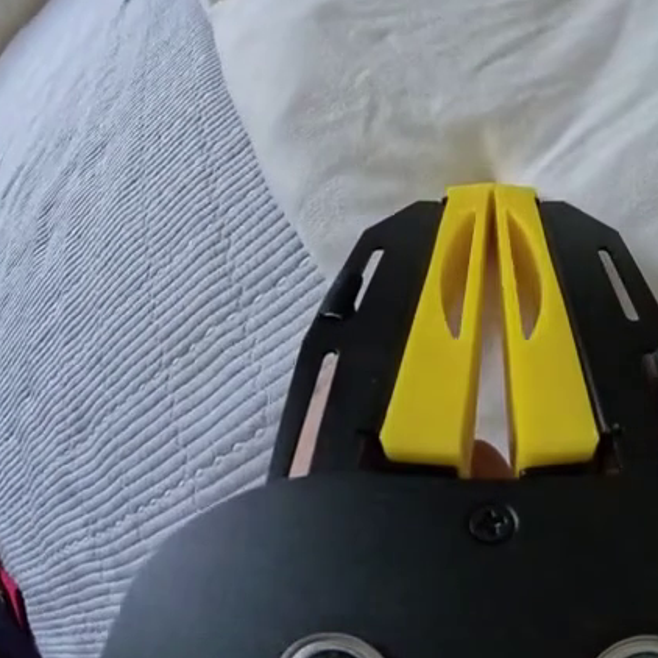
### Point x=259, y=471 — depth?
About 22.4 centimeters

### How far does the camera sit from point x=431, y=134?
About 19.5 centimeters

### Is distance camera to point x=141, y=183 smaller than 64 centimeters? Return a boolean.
True

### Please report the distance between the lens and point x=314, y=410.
About 8.0 centimeters

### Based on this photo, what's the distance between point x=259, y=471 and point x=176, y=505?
About 7.3 centimeters

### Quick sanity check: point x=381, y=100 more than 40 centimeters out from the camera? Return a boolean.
False

